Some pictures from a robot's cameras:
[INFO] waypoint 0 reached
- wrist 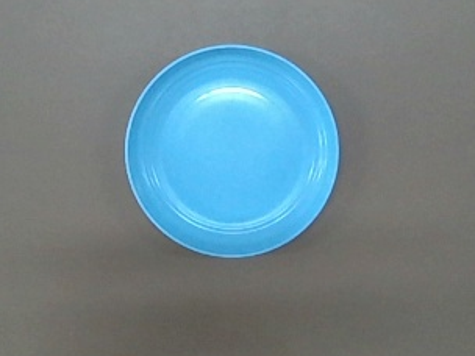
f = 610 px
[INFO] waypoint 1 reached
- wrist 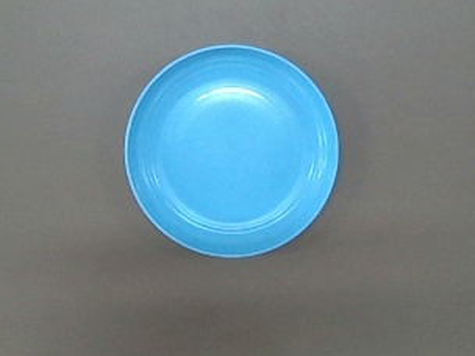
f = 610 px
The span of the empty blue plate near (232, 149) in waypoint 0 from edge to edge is 7.8 inches.
